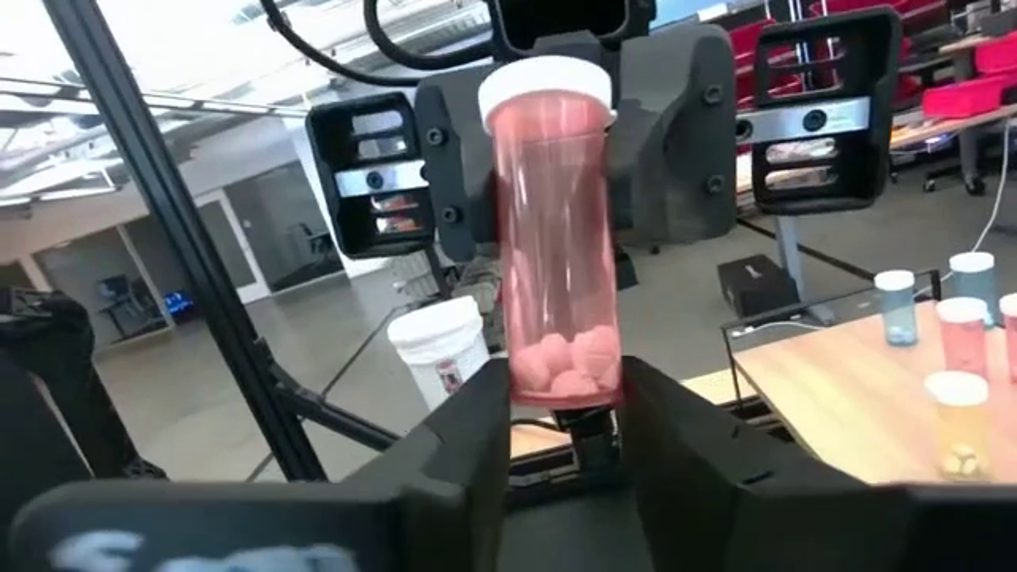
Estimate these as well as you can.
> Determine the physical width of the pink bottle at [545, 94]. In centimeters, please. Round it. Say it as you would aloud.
Two centimetres
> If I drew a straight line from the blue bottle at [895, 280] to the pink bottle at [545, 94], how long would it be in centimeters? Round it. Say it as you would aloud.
Forty-five centimetres
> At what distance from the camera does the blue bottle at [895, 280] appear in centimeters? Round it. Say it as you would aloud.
Forty-two centimetres
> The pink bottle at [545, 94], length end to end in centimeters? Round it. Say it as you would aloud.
Seven centimetres
